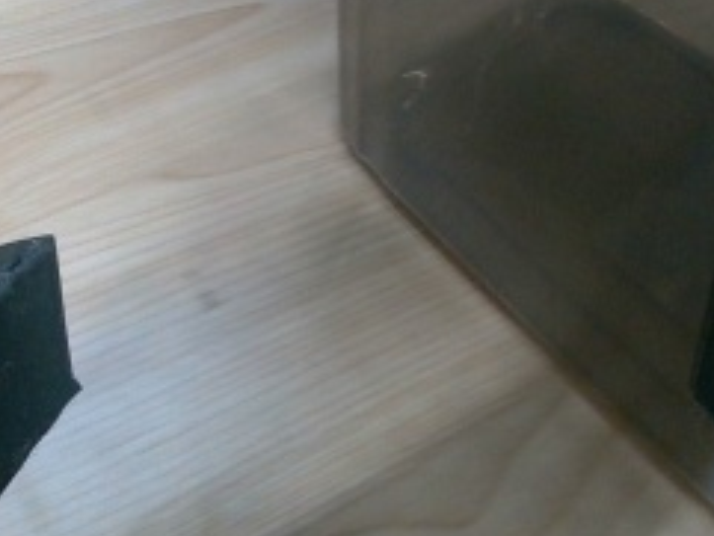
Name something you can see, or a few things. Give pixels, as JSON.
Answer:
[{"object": "container", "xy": [641, 108]}]

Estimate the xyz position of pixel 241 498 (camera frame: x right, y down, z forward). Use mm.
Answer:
(-24, 47, 132)

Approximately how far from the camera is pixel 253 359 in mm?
146

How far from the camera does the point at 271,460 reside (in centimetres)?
13.6

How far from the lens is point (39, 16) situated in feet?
0.63

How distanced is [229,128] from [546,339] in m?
0.10

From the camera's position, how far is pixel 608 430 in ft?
0.49

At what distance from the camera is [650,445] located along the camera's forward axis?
0.484 ft

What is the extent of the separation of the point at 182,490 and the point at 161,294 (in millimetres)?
45

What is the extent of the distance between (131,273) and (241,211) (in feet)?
0.10

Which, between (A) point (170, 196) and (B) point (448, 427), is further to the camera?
(A) point (170, 196)

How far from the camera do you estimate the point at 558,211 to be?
11.9 centimetres

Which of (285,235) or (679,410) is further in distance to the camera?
(285,235)

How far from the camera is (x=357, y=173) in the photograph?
0.577 feet

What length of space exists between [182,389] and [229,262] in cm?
3.4

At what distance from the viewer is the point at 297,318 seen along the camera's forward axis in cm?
15.3

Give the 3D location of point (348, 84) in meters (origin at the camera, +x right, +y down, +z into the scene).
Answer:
(-0.003, -0.048, 0.168)

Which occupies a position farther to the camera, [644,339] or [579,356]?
[579,356]
